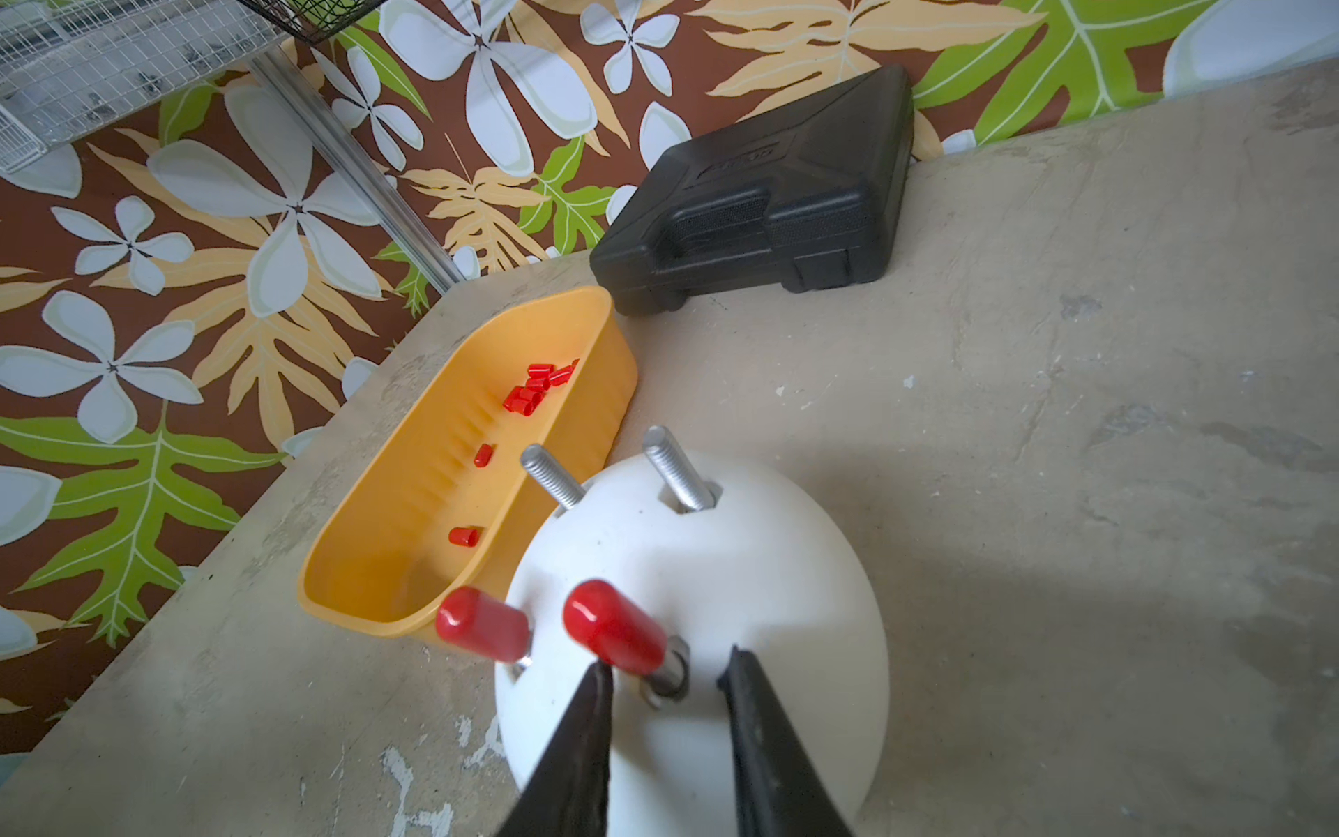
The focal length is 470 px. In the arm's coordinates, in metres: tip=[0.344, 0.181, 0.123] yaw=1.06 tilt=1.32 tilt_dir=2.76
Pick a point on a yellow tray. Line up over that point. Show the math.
Yellow tray: pixel (383, 568)
Where the gripper would land: (669, 685)
Offset right in the picture ≈ -0.257 m
Offset up in the picture ≈ 0.133 m
Picture right, in the arm's axes = (cos(yaw), sin(yaw)) = (cos(1.06), sin(1.06)) = (0.489, 0.872)
Picture up, in the arm's axes = (-sin(yaw), cos(yaw)) = (-0.872, 0.489)
Move = offset right · picture right + offset up · picture up = -0.257 · (0.489, 0.872) + 0.133 · (-0.872, 0.489) = (-0.242, -0.159) m
Goal = tip + move = (0.344, 0.181) + (-0.242, -0.159) = (0.102, 0.022) m
Length of the move = √((-0.242)² + (-0.159)²) = 0.290 m
Lined up to begin with (within 0.02 m)? 0.290 ≥ 0.02, so no
